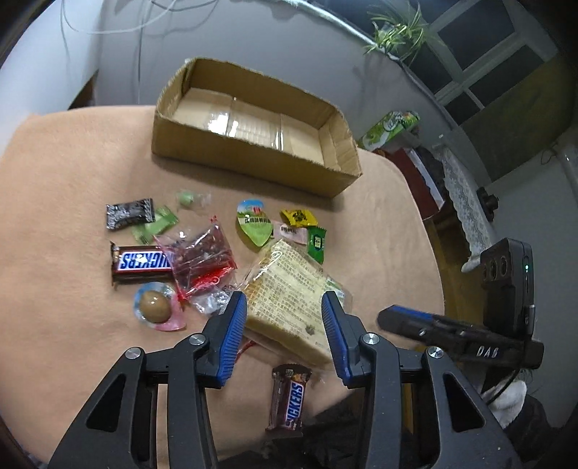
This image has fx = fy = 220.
Operator: Could you figure out which of the green candy seen at 317,243 and the packaged braised egg seen at 155,306 is farther away?
Robot: the green candy
Operator: How far is the green jelly cup seen at 255,227 from where the picture was taken?
Robot: about 21.9 cm
Operator: Which is the more distant of the yellow candy seen at 298,217 and the open cardboard box seen at 253,158?
Robot: the yellow candy
Operator: What is the depth value of the point at 365,88?
Robot: about 64.5 cm
